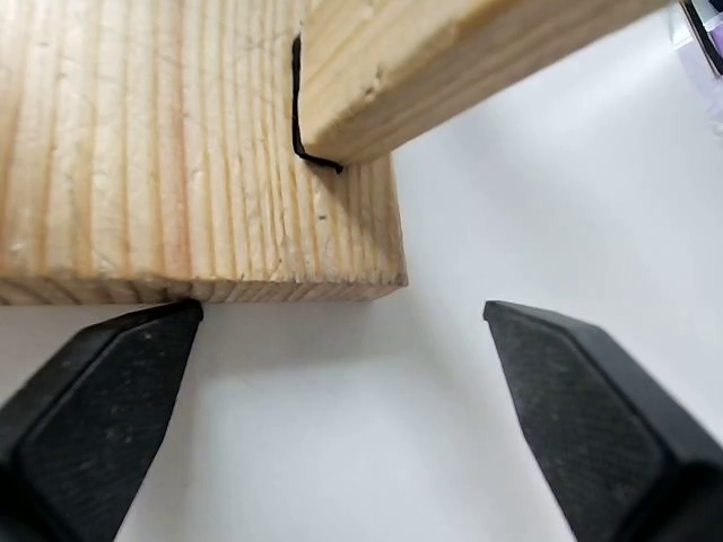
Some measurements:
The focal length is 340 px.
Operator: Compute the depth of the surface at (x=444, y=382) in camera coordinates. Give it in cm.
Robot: 12.5 cm.
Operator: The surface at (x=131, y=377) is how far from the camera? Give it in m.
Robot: 0.068 m.
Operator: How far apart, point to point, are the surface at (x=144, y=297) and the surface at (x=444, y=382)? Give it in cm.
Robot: 9.8 cm.
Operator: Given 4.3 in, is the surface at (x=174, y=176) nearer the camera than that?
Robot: Yes.
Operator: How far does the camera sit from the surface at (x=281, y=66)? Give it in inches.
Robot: 3.9 in.
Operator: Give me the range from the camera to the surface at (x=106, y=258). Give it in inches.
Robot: 2.8 in.
